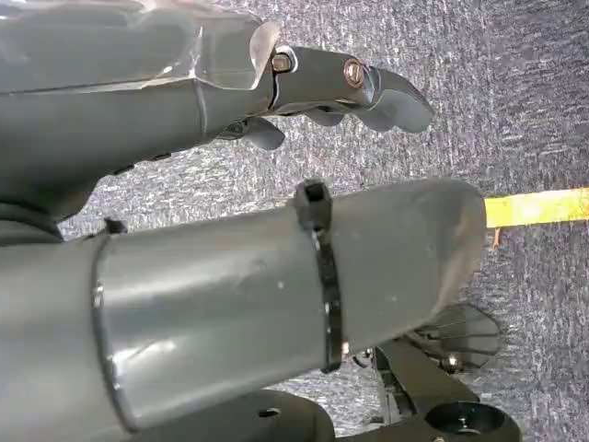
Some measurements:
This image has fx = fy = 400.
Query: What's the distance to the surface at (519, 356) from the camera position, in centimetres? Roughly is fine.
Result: 53 cm
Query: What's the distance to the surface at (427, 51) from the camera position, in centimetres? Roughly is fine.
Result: 60 cm
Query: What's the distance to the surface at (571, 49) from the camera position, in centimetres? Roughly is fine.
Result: 50 cm
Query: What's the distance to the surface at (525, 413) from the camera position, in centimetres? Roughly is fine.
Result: 52 cm
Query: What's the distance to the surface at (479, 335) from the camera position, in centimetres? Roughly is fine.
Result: 55 cm
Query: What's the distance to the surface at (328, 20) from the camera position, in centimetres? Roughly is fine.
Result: 68 cm
